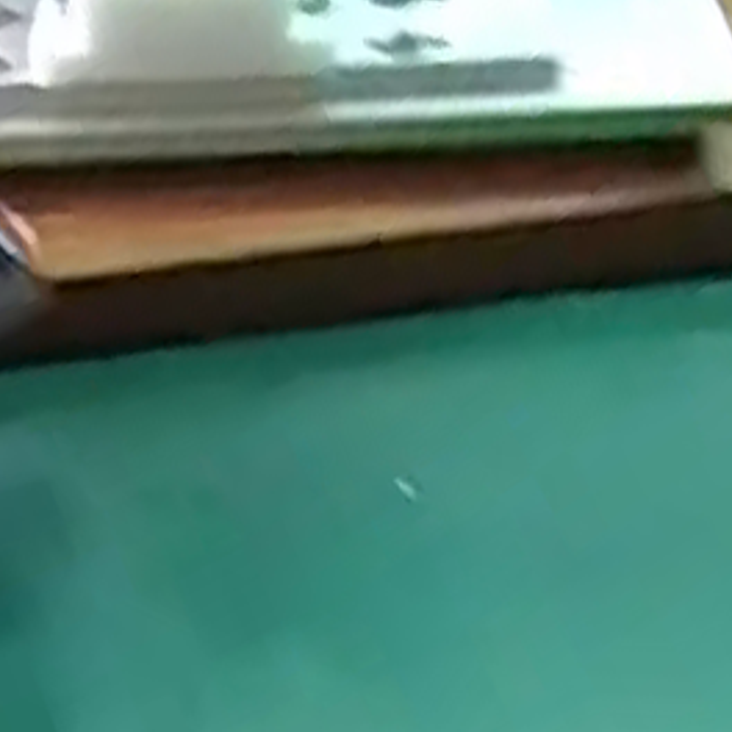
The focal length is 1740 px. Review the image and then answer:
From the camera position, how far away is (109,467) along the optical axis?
44.7 cm

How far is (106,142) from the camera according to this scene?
494mm

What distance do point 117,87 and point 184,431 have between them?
0.343 ft

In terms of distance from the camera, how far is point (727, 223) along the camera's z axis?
51.1 cm

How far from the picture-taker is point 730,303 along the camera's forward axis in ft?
1.678

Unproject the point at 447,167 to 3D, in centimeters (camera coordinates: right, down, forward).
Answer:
(2.2, -5.5, 49.4)

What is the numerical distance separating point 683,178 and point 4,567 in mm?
222

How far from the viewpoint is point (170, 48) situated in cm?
48.5

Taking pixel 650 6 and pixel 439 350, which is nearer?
pixel 439 350

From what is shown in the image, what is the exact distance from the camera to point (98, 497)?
0.441m

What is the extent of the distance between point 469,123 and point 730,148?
0.078 m

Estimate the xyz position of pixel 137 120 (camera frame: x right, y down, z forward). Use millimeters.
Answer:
(-65, -69, 492)

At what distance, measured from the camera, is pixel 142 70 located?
488 mm

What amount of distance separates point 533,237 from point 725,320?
0.197 feet

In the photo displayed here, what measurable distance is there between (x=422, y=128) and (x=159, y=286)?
84mm

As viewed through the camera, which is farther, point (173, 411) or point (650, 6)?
point (650, 6)

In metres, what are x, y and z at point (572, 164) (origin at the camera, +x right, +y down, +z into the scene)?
(0.056, -0.055, 0.499)

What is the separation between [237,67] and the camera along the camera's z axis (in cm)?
48.8

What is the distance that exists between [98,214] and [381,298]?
8.4 cm

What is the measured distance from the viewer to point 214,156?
49.8 centimetres
